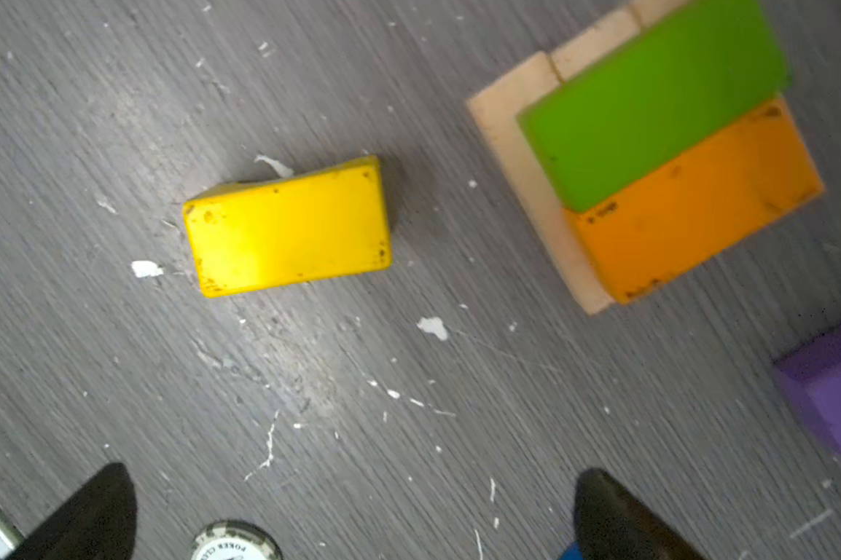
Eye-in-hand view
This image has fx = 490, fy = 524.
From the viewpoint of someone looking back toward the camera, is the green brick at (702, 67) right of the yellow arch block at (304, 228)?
No.
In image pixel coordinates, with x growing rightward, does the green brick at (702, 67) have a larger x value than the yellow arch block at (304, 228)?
Yes.
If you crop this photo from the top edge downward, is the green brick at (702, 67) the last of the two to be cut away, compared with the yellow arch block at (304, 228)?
No.
